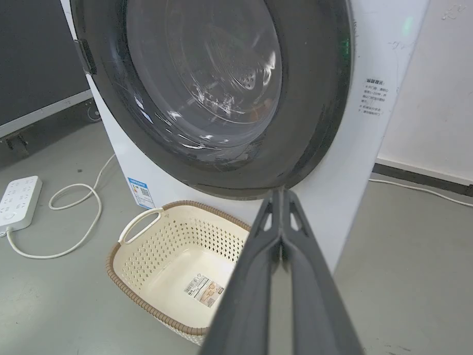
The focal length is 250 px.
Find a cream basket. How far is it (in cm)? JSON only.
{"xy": [171, 265], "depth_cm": 64.2}
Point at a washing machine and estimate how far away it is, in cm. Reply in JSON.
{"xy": [245, 86], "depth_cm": 42.7}
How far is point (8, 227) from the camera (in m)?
0.70
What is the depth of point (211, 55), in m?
0.42
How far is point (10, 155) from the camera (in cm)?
100.9
